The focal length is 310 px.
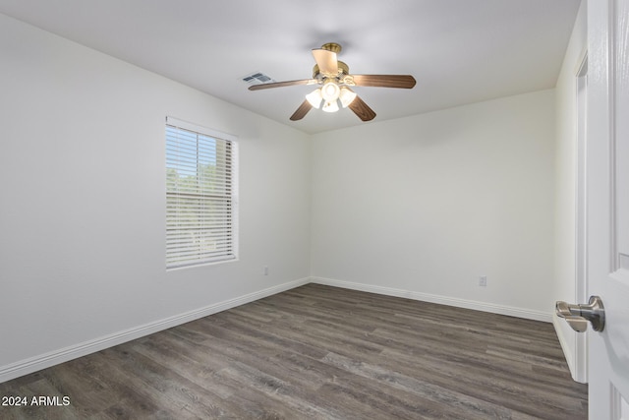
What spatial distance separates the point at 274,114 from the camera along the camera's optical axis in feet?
13.9

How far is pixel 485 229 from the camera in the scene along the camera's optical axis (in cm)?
374

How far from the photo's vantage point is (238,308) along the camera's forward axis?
12.5 feet

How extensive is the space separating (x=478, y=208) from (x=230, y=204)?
10.0 ft

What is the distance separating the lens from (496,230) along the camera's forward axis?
3.66m

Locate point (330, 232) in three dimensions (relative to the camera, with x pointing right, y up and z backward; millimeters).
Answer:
(262, -366, -5031)

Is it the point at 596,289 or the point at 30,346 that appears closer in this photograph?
the point at 596,289

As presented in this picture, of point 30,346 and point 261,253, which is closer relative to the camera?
point 30,346

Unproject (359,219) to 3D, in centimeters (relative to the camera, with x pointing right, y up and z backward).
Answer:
(68, -15, -473)

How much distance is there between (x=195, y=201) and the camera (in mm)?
3496

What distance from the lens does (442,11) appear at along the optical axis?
213 centimetres

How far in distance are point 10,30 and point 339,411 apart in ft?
11.1

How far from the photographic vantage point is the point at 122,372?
2.28 m

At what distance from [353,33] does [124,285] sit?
9.50ft

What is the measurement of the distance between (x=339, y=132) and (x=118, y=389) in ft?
13.5

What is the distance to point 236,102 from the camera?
382 centimetres

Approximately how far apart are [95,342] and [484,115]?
462 centimetres

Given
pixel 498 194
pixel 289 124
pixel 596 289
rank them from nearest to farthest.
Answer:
1. pixel 596 289
2. pixel 498 194
3. pixel 289 124

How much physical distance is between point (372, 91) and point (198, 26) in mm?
1897

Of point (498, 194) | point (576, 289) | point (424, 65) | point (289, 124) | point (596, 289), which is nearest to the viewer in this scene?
point (596, 289)

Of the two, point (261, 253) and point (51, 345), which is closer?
point (51, 345)

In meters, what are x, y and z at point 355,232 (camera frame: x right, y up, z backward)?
(0.63, -0.35, -4.78)

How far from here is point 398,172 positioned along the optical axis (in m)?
4.37
